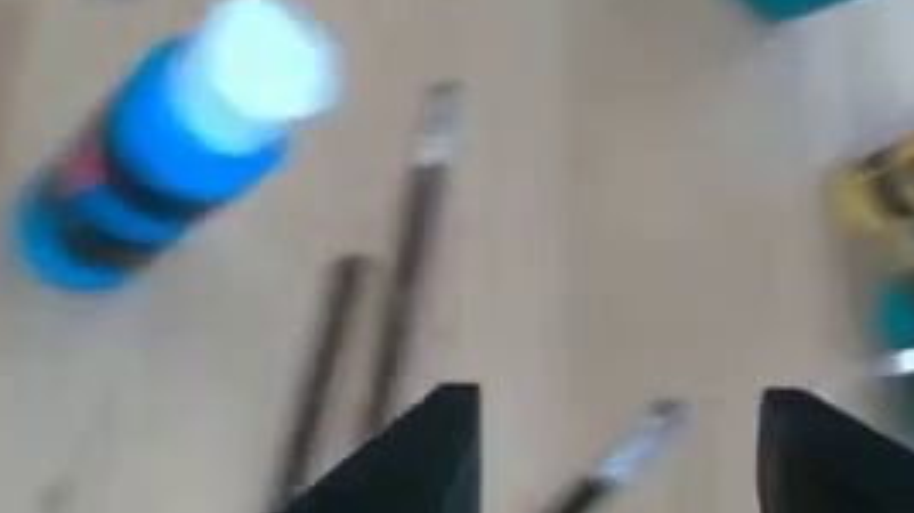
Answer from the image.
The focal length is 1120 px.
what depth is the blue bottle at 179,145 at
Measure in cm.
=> 22.1
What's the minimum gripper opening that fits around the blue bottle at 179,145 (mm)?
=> 31
